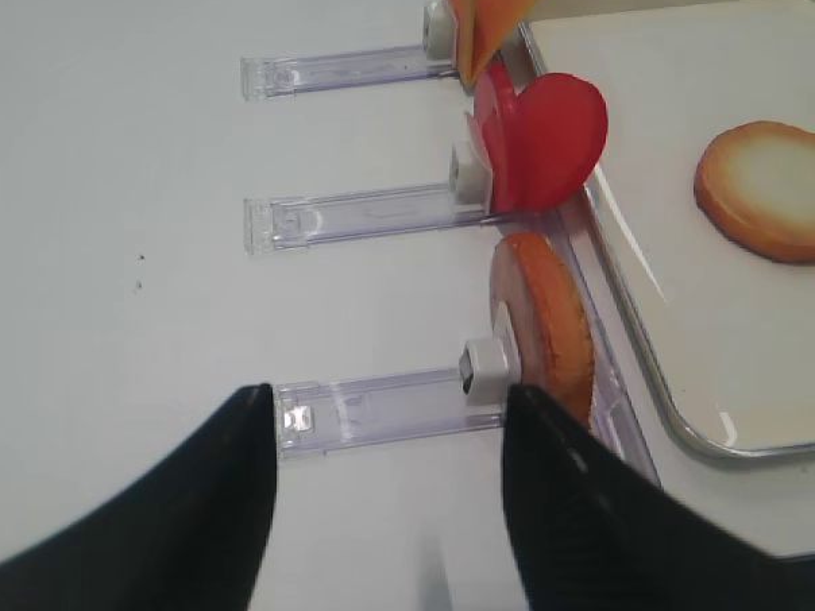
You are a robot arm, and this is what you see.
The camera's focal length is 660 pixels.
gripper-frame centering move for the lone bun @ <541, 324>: 6cm to the right, 5cm down
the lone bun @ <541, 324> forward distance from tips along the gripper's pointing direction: 12cm
